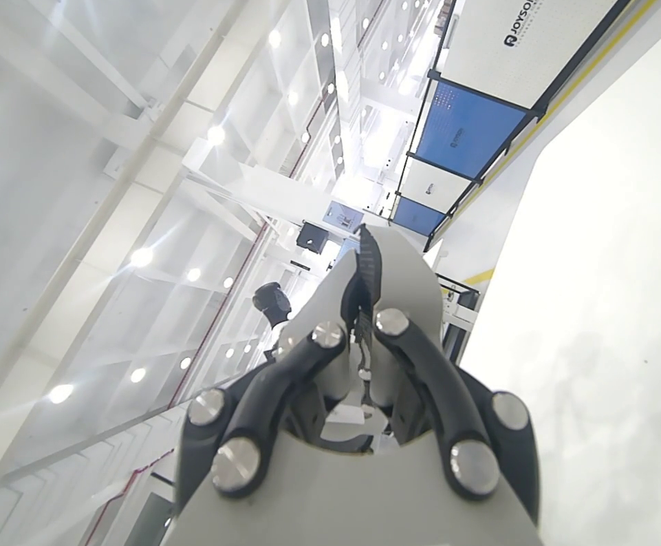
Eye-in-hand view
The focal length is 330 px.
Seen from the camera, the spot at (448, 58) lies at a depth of 243.9 centimeters.
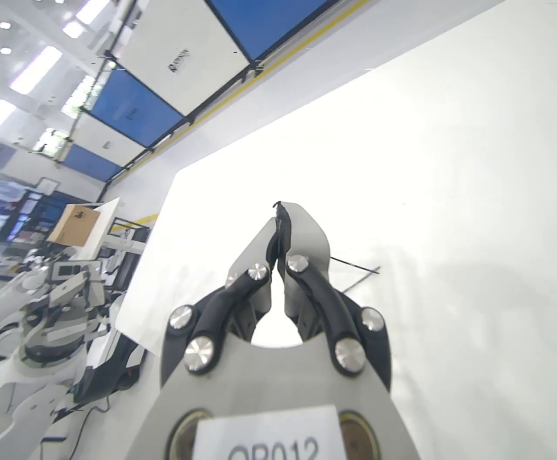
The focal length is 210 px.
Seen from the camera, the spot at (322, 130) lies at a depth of 39.1 centimeters.
